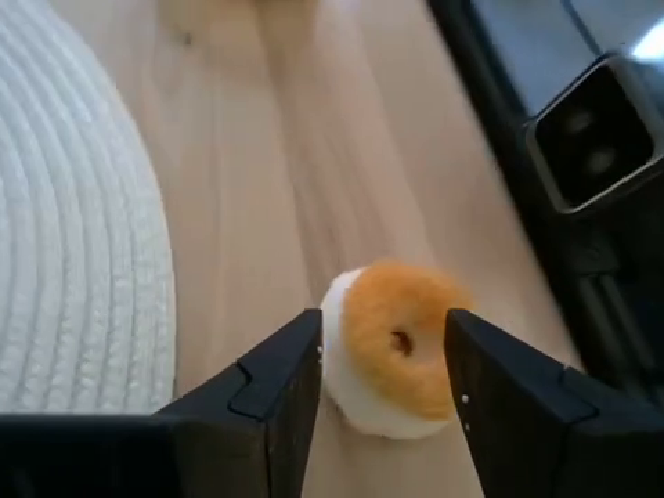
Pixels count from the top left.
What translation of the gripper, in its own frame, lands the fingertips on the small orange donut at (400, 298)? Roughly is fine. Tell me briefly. It's 1 cm right, 0 cm up and 1 cm forward.
